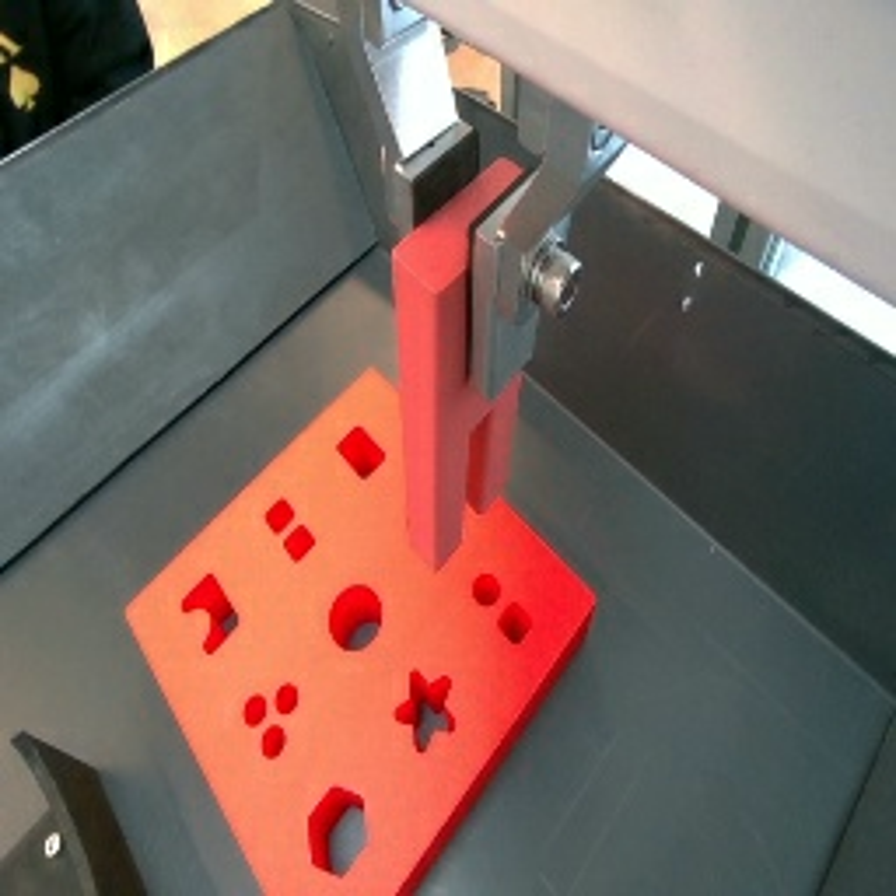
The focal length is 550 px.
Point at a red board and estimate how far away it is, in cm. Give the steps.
Location: (299, 642)
Edge pixels: (212, 521), (474, 788)
Span in the image = √((474 - 212)² + (788 - 521)²) = 374 px
Physical span ≈ 23.1 cm
Distance = focal length · physical span / span in the image = 550 · 23.1 / 374 = 34.0 cm
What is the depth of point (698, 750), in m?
0.353
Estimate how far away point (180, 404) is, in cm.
50.6
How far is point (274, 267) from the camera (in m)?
0.546
